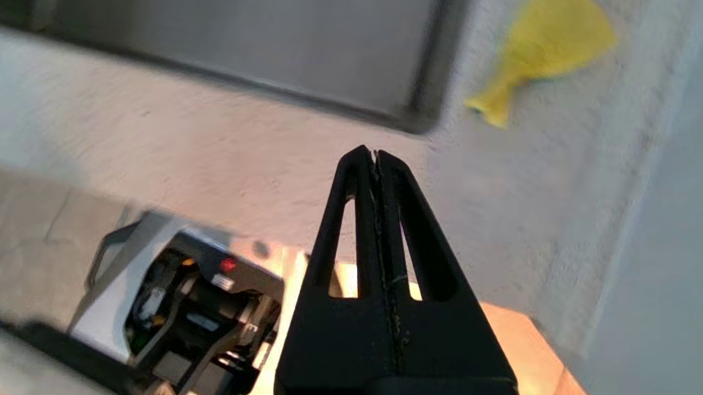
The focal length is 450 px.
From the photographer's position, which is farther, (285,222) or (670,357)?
(285,222)

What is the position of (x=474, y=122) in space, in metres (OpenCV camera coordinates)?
(0.083, -0.051, 0.309)

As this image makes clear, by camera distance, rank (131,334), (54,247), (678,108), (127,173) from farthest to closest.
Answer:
(54,247), (131,334), (127,173), (678,108)

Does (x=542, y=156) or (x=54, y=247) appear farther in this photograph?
(x=54, y=247)

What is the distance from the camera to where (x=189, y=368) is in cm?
93.7

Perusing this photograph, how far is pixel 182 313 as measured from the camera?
1.008m

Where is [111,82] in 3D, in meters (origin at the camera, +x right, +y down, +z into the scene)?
(-0.179, -0.086, 0.321)

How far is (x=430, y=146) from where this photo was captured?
0.313 metres

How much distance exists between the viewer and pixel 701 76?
0.246 meters

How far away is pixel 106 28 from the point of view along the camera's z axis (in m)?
0.533

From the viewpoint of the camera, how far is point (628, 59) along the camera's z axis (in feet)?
0.965

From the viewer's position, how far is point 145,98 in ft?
1.054

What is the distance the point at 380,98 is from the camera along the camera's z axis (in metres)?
0.518

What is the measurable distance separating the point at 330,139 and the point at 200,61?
0.299 m

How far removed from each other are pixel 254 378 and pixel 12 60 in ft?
3.038

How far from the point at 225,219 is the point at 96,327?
90.5cm

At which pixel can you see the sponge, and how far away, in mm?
(545, 42), 287 mm

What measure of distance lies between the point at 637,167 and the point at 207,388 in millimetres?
1080
